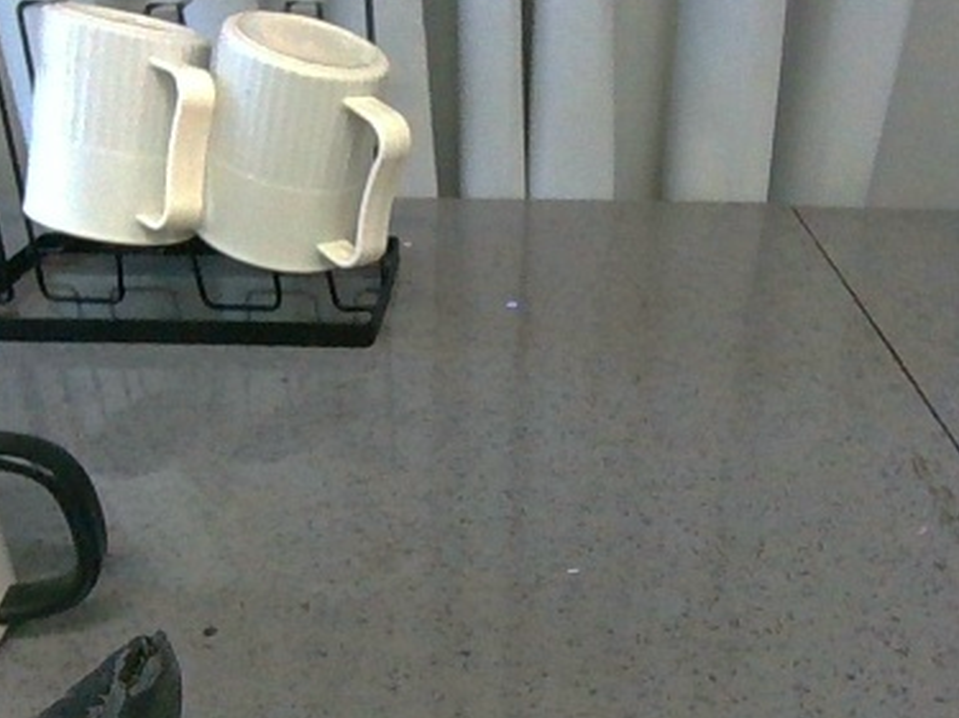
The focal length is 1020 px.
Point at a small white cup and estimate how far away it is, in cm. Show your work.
Location: (124, 88)
Edges: (110, 240), (129, 14)
Apparent size = √((129 - 110)² + (240 - 14)²) = 227 px
Real size ≈ 10.3 cm
Distance = focal length · real size / apparent size = 1020 · 10.3 / 227 = 46.3 cm
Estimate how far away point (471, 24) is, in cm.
70.2
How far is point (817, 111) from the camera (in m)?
0.723
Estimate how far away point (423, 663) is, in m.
0.327
